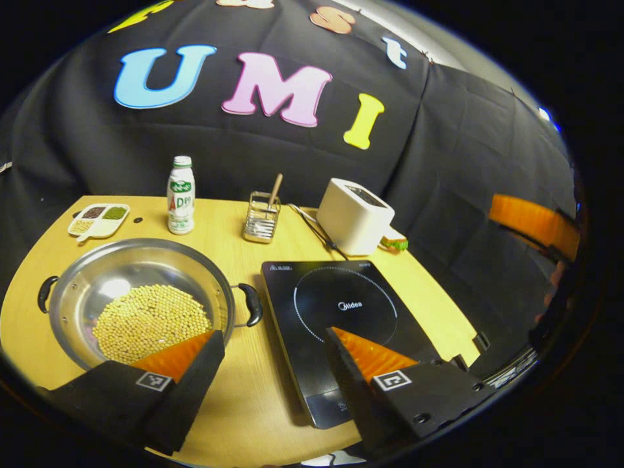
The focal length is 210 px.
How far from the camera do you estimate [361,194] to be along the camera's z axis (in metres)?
0.59

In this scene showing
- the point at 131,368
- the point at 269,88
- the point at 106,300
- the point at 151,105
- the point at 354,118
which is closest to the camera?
the point at 131,368

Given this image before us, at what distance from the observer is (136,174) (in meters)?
0.50

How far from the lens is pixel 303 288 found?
1.107 ft

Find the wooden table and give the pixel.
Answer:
(247, 402)

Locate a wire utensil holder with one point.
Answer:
[261, 218]

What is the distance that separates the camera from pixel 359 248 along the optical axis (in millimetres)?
524

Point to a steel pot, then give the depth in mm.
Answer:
[137, 303], 226 mm

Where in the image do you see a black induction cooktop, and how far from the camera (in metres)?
(342, 324), 0.291 metres

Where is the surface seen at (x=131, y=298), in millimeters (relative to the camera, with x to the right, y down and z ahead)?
(-285, 120, 226)

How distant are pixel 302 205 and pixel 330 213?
301 mm

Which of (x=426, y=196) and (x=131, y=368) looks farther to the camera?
(x=426, y=196)

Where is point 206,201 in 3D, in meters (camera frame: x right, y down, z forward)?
(-0.339, -0.125, 0.605)

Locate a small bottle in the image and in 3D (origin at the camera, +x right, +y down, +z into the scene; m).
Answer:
(181, 194), at (-0.275, -0.099, 0.373)

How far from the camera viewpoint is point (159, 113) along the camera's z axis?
1.383ft

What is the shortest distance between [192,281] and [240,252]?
0.518 ft

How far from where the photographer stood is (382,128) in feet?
2.62

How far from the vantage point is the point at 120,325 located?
0.581 feet

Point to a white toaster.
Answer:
(354, 214)

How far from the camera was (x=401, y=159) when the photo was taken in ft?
2.94

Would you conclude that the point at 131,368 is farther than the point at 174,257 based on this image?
No

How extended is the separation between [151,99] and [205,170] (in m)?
0.37

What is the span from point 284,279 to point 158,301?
22.0 centimetres
